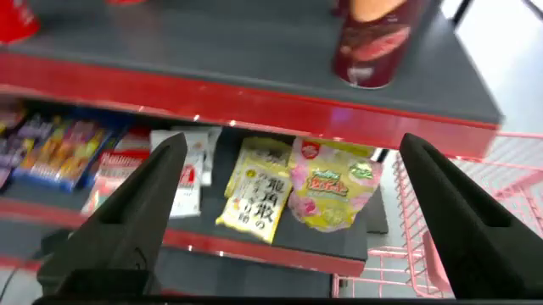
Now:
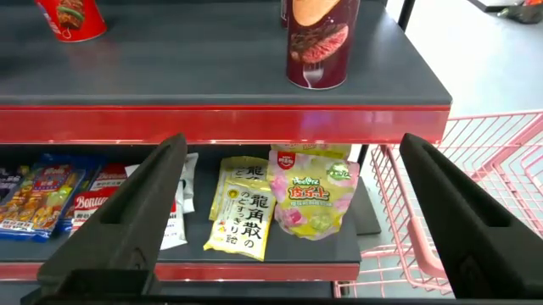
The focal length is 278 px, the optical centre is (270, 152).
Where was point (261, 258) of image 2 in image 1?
[270, 241]
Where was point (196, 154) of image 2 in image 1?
[219, 128]
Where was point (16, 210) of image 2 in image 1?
[47, 156]
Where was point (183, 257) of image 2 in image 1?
[195, 227]
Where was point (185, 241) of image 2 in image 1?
[199, 212]
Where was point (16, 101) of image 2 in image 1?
[65, 57]
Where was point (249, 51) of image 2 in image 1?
[294, 36]
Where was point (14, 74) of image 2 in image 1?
[64, 29]
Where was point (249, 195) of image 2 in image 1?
[267, 177]
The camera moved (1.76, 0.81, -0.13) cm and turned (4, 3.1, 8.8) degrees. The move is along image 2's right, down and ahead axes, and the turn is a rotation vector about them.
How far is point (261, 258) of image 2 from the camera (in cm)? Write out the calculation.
Same point in image 1: (270, 241)
Lens distortion: small
Corrected for the turn = (270, 241) rotated by (-4, -3.1, -8.8) degrees = (270, 263)
Disparity in x = 270 - 261 = 9 px, too small to triangulate
Estimated depth: about 57.1 cm
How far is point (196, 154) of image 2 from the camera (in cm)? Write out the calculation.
Same point in image 1: (219, 128)
Lens distortion: small
Corrected for the turn = (219, 128) rotated by (-4, -3.1, -8.8) degrees = (202, 157)
Disparity in x = 202 - 196 = 6 px, too small to triangulate
Estimated depth: about 75.1 cm
